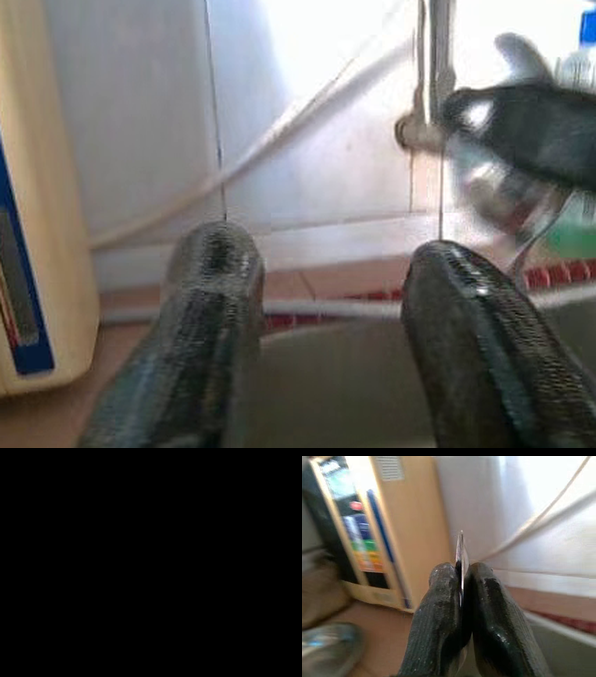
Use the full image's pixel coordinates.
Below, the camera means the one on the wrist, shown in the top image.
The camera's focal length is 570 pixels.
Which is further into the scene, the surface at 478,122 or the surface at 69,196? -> The surface at 69,196 is deeper.
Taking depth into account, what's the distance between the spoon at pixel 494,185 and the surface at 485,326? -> Close to 12.0cm.
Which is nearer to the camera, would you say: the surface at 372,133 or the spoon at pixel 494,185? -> The closer one is the spoon at pixel 494,185.
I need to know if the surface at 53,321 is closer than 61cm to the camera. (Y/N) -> Y
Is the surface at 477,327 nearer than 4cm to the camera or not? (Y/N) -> N
